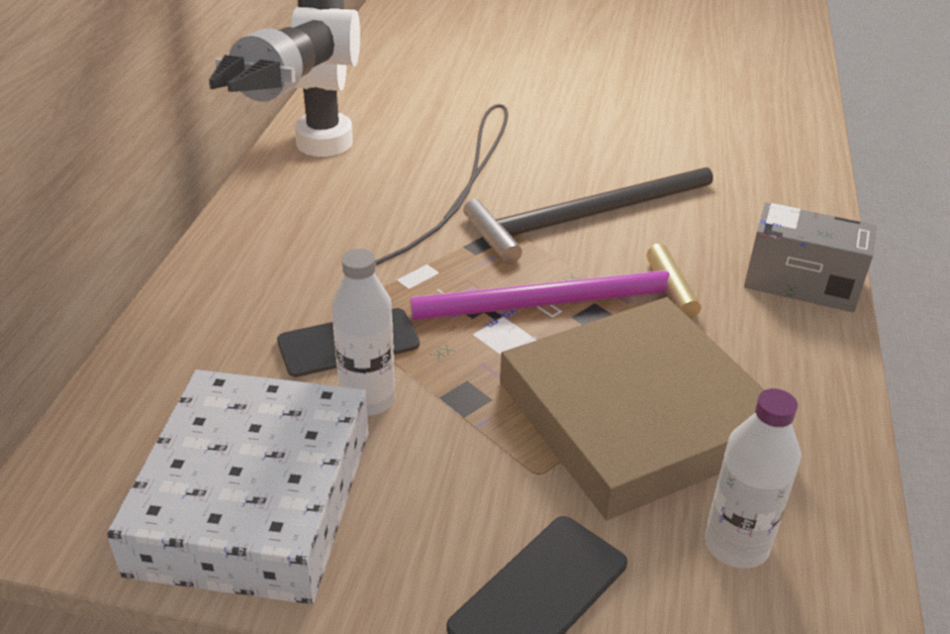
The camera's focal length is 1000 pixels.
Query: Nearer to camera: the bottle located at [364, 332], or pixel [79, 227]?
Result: bottle located at [364, 332]
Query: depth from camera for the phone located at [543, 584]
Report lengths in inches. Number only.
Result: 33
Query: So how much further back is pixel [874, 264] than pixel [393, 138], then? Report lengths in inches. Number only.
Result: 34
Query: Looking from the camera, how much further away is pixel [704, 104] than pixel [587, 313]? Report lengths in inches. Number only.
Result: 16
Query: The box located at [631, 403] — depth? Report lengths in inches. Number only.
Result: 37
